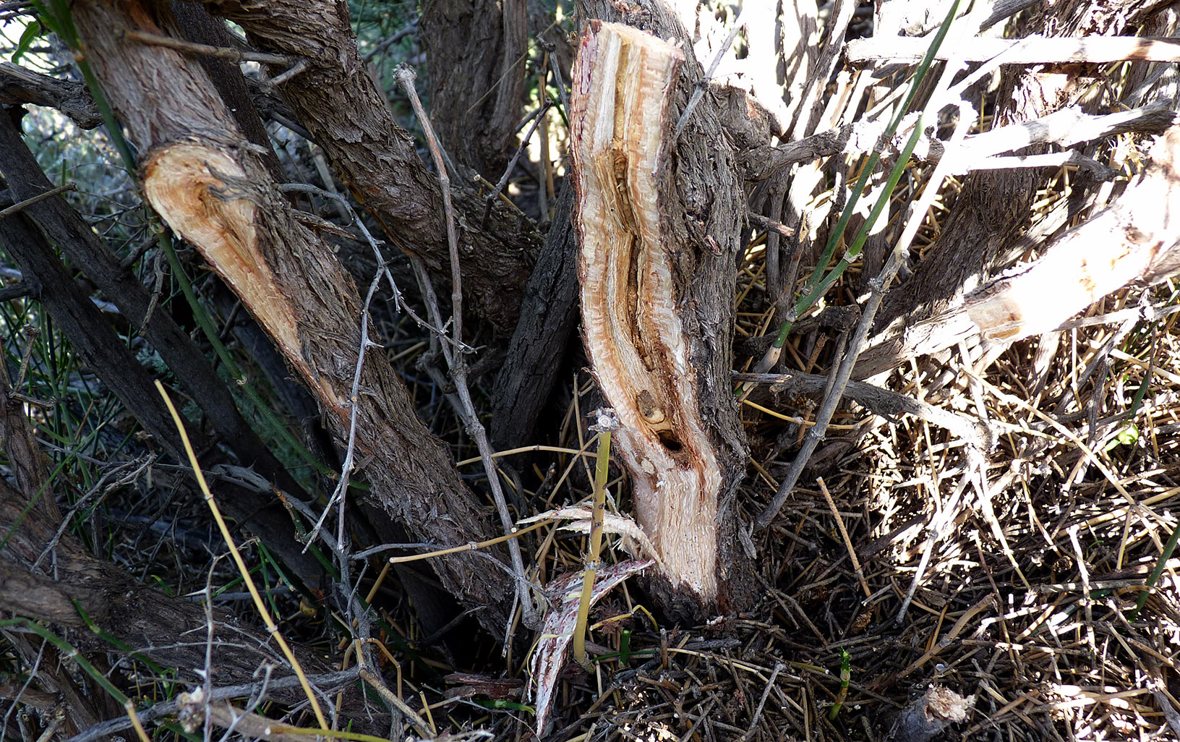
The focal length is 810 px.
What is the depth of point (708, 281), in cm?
39.4
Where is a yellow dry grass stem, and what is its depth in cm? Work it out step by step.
Location: (241, 563)
Edge pixels: (156, 381), (323, 728)
Span in the image = √((323 − 156)² + (728 − 381)²) = 385 px
Real span ≈ 16.6 cm
Distance = focal length × real span ÷ span in the image = 810 × 16.6 ÷ 385 = 34.9 cm
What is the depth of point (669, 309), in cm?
38.9
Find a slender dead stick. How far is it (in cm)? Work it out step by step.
Location: (460, 362)
Edge pixels: (403, 65), (531, 626)
Span in the image = √((531 − 403)² + (626 − 65)²) = 575 px
Real span ≈ 31.5 cm
Distance = focal length × real span ÷ span in the image = 810 × 31.5 ÷ 575 = 44.4 cm
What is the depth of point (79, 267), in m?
0.45
